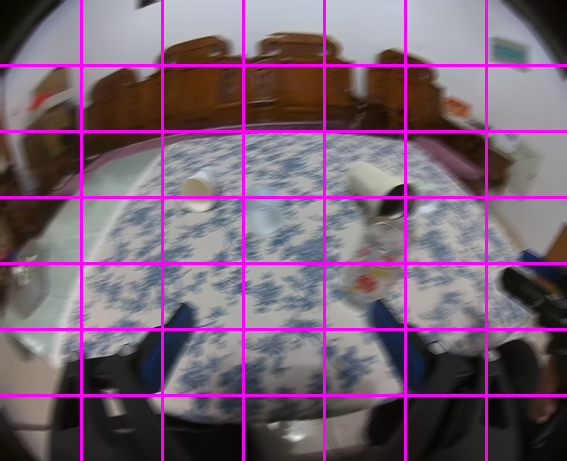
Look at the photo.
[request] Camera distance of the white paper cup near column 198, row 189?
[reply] 0.365 metres
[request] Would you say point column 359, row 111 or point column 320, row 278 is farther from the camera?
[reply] point column 359, row 111
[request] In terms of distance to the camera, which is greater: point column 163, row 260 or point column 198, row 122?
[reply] point column 198, row 122
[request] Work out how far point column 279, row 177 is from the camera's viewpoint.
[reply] 0.473 metres
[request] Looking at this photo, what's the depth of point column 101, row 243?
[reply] 0.327 metres
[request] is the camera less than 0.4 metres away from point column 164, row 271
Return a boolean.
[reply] true
